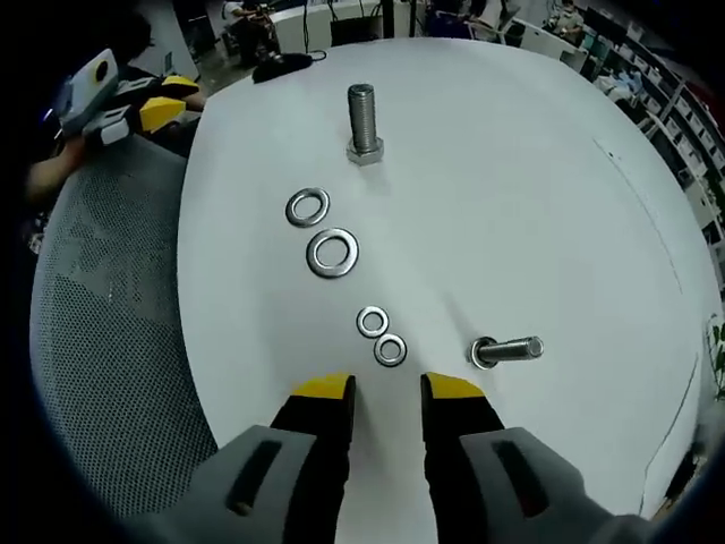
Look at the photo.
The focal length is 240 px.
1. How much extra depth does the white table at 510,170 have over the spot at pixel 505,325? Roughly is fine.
0.05 m
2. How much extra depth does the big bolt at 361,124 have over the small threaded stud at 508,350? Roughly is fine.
0.06 m
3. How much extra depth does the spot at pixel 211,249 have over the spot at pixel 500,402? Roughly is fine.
0.05 m
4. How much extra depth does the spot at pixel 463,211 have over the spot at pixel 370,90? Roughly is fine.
0.04 m
